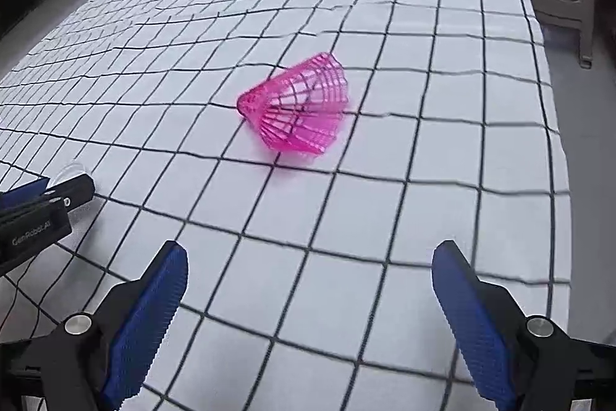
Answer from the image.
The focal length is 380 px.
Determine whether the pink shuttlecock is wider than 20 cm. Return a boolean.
False
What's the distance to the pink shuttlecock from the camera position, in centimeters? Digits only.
25
